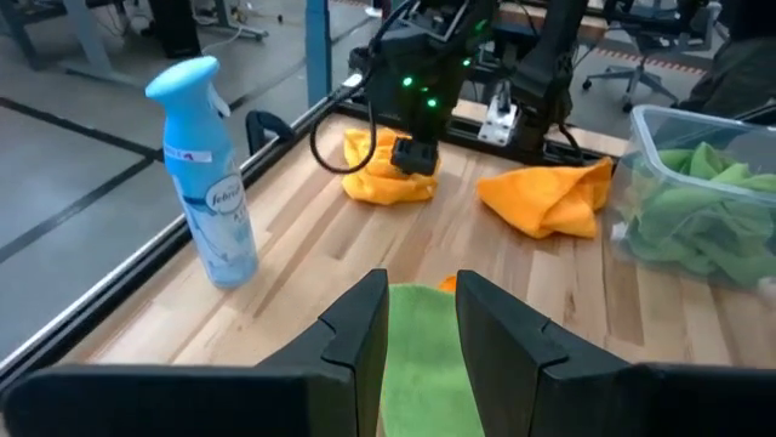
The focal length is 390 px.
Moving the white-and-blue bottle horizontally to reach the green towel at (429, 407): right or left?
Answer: right
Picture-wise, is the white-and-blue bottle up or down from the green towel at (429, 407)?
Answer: up
